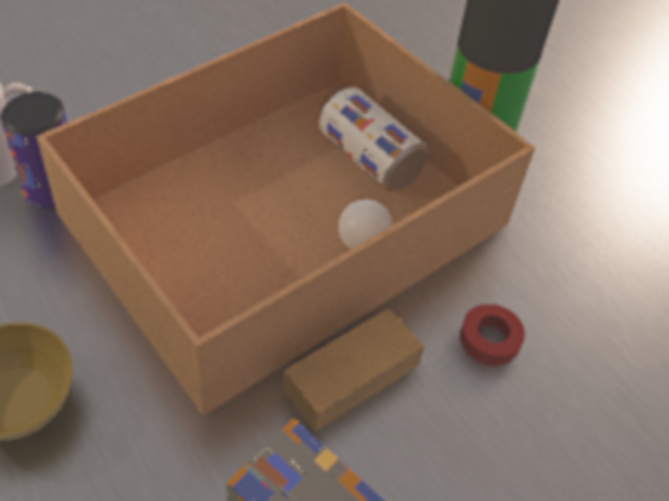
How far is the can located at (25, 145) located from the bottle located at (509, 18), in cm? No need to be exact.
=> 50 cm.
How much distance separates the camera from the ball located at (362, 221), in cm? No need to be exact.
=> 86 cm.
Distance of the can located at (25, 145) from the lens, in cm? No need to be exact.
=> 83 cm.
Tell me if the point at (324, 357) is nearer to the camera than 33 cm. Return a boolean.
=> False
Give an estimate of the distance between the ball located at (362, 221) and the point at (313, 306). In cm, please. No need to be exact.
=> 13 cm.
